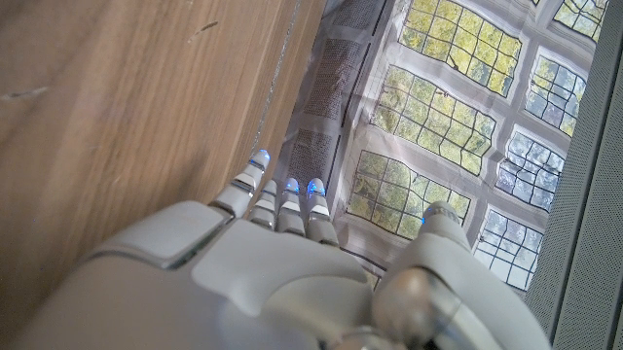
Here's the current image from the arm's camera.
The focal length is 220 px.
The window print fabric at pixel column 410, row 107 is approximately 15 cm in width.
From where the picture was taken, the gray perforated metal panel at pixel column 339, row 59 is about 59 cm away.
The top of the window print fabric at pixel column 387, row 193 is 46 cm above the table.
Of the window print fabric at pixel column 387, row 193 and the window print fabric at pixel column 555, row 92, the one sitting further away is the window print fabric at pixel column 555, row 92.
